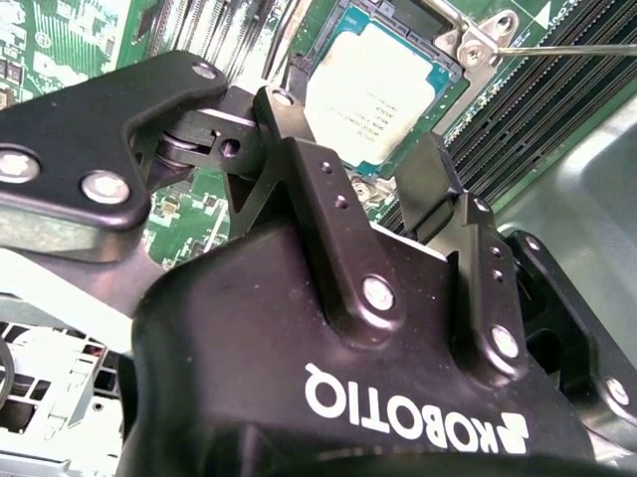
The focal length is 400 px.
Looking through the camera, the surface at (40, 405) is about 206 mm away.
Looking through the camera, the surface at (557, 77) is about 144 mm away.
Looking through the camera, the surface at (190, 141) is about 95 mm away.
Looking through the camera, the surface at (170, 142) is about 93 mm away.
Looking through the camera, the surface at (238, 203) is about 105 mm away.
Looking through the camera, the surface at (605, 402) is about 75 mm away.
